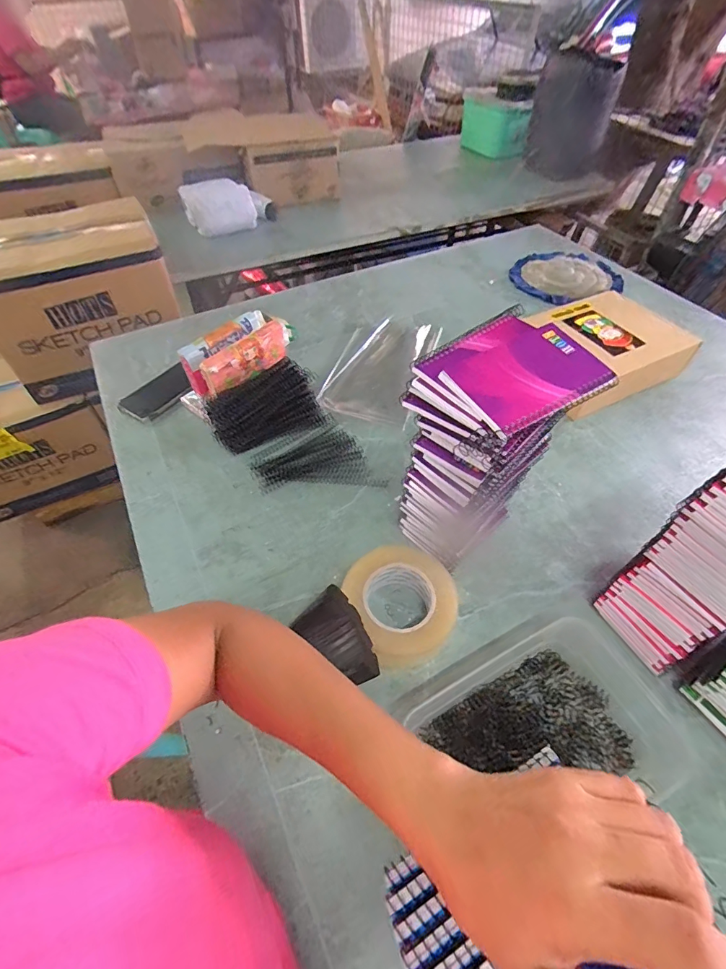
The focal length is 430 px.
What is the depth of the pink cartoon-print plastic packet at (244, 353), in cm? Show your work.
Endpoints: (205, 383), (289, 333)
Actual size ~ 16.1 cm
Apparent size = sqrt((289 - 205)**2 + (383 - 333)**2) = 98 px
Distance from the camera = focal length * actual size / apparent size = 430 * 16.1 / 98 = 70.6 cm
